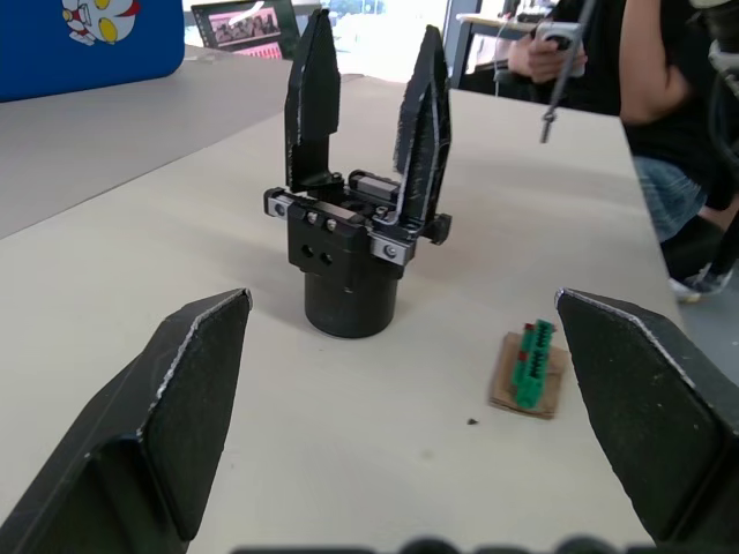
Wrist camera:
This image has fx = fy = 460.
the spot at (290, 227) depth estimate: 20 cm
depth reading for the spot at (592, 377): 9 cm
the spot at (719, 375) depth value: 6 cm
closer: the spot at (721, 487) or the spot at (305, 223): The spot at (721, 487)
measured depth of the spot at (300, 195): 22 cm
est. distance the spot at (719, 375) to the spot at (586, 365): 3 cm
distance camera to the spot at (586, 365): 9 cm
